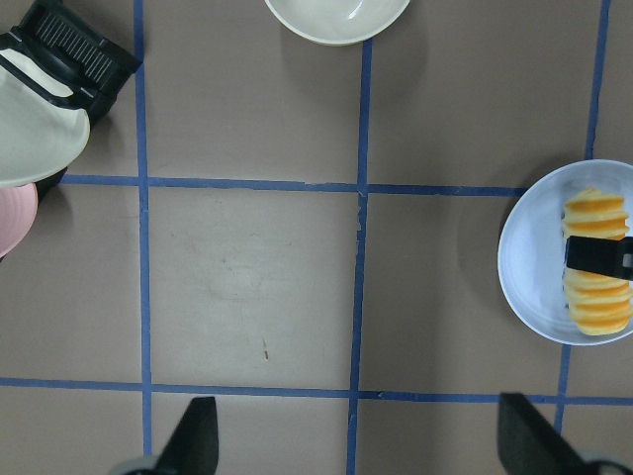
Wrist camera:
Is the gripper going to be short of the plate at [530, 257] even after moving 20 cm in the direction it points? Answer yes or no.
yes
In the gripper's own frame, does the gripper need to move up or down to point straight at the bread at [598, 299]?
down
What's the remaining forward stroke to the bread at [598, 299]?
310 mm
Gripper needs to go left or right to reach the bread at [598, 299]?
right
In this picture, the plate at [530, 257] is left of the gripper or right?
right
